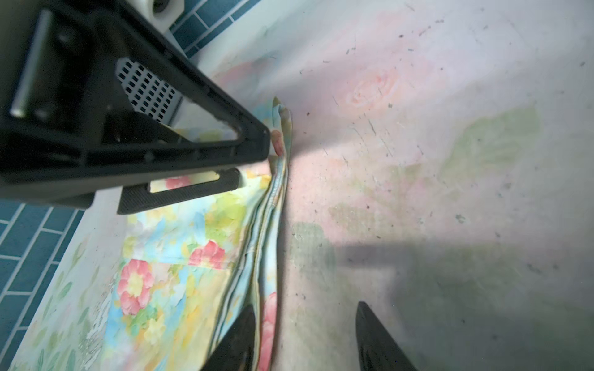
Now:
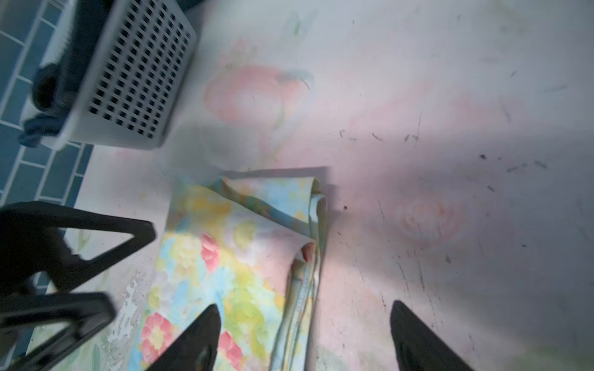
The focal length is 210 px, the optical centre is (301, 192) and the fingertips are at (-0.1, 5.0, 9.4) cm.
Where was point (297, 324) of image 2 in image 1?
[271, 207]
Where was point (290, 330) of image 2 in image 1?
[265, 213]
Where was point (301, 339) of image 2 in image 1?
[274, 216]
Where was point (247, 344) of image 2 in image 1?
[230, 242]
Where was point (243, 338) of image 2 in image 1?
[227, 239]
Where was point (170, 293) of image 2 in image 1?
[146, 237]
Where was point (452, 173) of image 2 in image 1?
[382, 55]
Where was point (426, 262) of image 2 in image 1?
[374, 115]
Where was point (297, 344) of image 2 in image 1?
[271, 222]
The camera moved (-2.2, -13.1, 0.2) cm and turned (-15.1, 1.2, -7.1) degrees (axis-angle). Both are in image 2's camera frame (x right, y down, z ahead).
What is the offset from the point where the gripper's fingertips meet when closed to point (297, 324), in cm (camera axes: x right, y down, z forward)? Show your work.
In image 1: (271, 207)
Lens distortion: small
Corrected for the turn = (271, 207) rotated by (15.1, -1.2, 7.1) degrees = (268, 147)
Shift in y = 147 - 324 = -177 px
Pixels from centre = 147 - 192 = -45 px
Depth = (focal length * move down - pixels from centre * move ahead) / shift = (210 * (-13.1) - (-45) * 0.2) / (-177) = (-2751 - (-9)) / (-177) = -2742 / (-177) = 15.5 cm
Right of the camera ≈ -0.3 cm
Down from the camera ≈ 9.1 cm
From the fingertips = (right, down, depth) - fingertips = (-0.3, 9.1, 15.5) - (-0.1, 5.0, 9.4) = (-0.2, 4.1, 6.1) cm
Is that point where the fingertips would close? no
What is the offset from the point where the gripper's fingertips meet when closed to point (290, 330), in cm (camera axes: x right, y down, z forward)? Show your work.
In image 1: (265, 213)
Lens distortion: small
Corrected for the turn = (265, 213) rotated by (15.1, -1.2, 7.1) degrees = (261, 152)
Shift in y = 152 - 330 = -178 px
Pixels from centre = 152 - 192 = -40 px
Depth = (focal length * move down - pixels from centre * move ahead) / shift = (210 * (-13.1) - (-40) * 0.2) / (-178) = (-2751 - (-8)) / (-178) = -2743 / (-178) = 15.4 cm
Right of the camera ≈ -0.8 cm
Down from the camera ≈ 9.5 cm
From the fingertips = (right, down, depth) - fingertips = (-0.8, 9.5, 15.4) - (-0.1, 5.0, 9.4) = (-0.7, 4.5, 6.0) cm
Is that point where the fingertips would close? no
